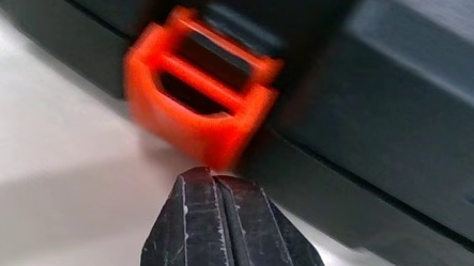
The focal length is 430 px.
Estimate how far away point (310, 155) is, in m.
0.09
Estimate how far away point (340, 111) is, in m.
0.08
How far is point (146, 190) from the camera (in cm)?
11.0
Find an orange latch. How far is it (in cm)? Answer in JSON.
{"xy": [203, 99], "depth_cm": 8.7}
